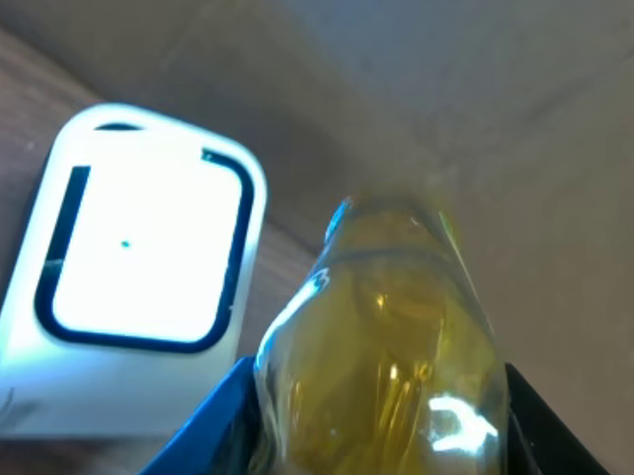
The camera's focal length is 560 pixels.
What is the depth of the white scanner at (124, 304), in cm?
22.5
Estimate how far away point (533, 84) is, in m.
0.25
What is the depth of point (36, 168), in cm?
27.5
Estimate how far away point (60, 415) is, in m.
0.21
